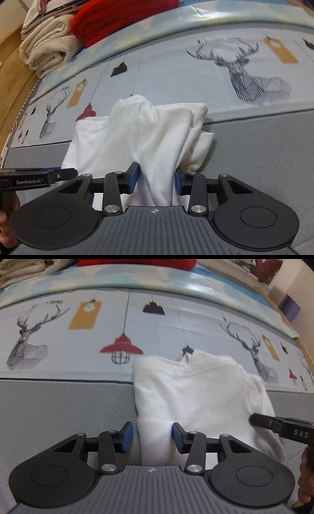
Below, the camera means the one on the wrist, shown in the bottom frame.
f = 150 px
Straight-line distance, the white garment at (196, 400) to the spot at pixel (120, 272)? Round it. ~22 inches
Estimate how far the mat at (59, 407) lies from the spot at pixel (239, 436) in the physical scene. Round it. ~11 inches
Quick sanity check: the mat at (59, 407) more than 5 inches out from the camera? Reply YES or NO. YES
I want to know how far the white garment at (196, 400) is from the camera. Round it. ~7 inches
